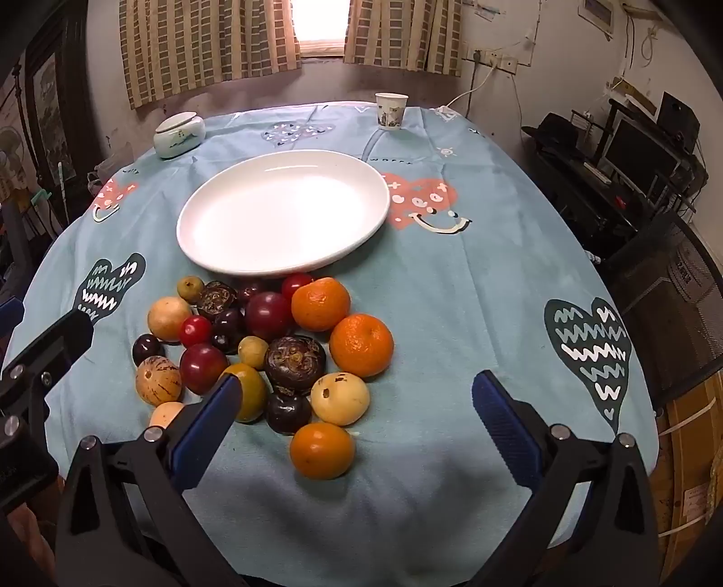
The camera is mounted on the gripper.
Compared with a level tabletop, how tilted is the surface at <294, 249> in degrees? Roughly 1 deg.
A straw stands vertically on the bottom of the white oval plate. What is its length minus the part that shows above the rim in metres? Roughly 0.029 m.
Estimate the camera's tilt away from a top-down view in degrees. Roughly 38 deg.
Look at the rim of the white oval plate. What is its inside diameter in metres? Roughly 0.245 m.
